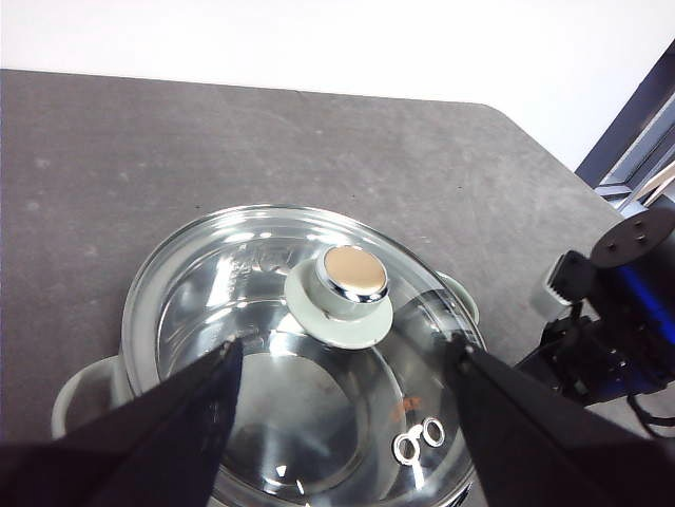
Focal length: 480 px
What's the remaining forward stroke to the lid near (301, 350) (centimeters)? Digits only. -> 24.4
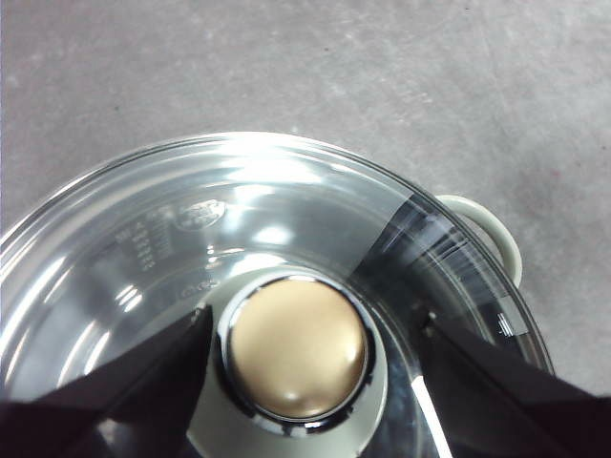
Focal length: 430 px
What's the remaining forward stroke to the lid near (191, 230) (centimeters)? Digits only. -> 9.3
